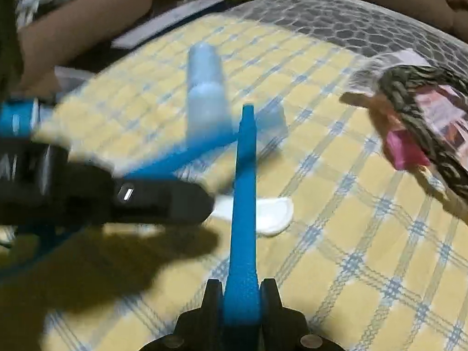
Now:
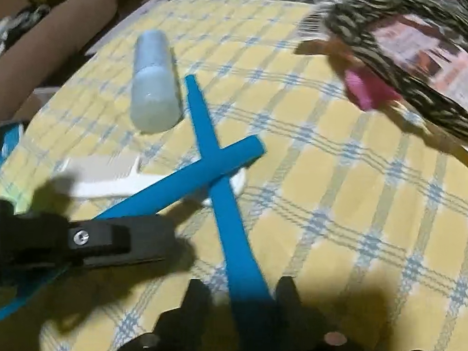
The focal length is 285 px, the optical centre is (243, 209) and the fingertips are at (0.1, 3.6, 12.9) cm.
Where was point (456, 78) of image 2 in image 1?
out of view
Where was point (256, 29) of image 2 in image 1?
[305, 67]
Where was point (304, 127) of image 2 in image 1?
[347, 176]
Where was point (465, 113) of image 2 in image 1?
out of view
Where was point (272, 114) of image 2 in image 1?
[320, 157]
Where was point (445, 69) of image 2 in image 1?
[467, 142]
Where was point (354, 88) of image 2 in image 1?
[394, 149]
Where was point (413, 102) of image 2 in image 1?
[443, 173]
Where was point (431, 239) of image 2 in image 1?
[439, 289]
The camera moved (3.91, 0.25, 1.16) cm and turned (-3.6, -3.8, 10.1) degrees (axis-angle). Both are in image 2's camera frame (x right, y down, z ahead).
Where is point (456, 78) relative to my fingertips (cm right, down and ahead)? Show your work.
Same point in image 1: out of view, so can't triangulate
Depth ≈ 15.4 cm
Right of the camera ≈ 16.3 cm
Down from the camera ≈ -10.0 cm
From the fingertips = (right, down, depth) − fingertips = (16.3, -10.0, 15.4) − (0.1, 3.6, 12.9) = (16.2, -13.6, 2.5) cm
If I closed now, would that point be between the fingertips? no
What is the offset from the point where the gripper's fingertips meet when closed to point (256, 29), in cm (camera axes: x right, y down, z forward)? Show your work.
Same point in image 1: (305, 67)
Lens distortion: significant, but it mostly cancels in the depth
With the camera's turn undone = (305, 67) rotated by (3.6, 3.8, -10.1) degrees = (299, 31)
Shift in x = 299 − 256 = 43 px
Pixels from centre = 299 − 243 = 56 px
Depth = (focal length × move right − pixels from centre × move ahead) / shift = (285 × 3.91 − 56 × 1.16) / 43 = (1114.35 − 64.96) / 43 = 1049.39 / 43 = 24.4 cm
Right of the camera ≈ 1.3 cm
Down from the camera ≈ -18.0 cm
From the fingertips = (right, down, depth) − fingertips = (1.3, -18.0, 24.4) − (0.1, 3.6, 12.9) = (1.2, -21.6, 11.5) cm
If I closed now, would that point be between the fingertips? no
